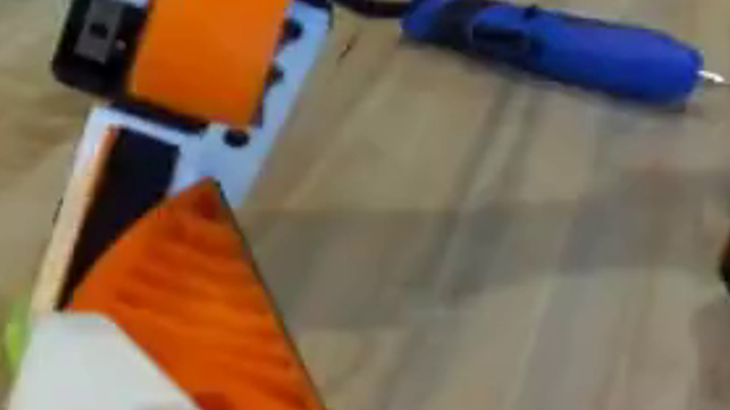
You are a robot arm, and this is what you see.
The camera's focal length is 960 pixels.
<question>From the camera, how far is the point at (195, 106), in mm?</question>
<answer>~144 mm</answer>
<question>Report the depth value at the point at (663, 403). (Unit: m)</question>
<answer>~0.428 m</answer>
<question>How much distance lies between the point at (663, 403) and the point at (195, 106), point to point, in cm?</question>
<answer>~33.8 cm</answer>
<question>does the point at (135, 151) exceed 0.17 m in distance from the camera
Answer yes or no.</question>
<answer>Yes</answer>
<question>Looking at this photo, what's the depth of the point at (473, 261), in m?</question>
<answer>~0.495 m</answer>
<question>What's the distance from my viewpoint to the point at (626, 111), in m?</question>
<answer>~0.652 m</answer>
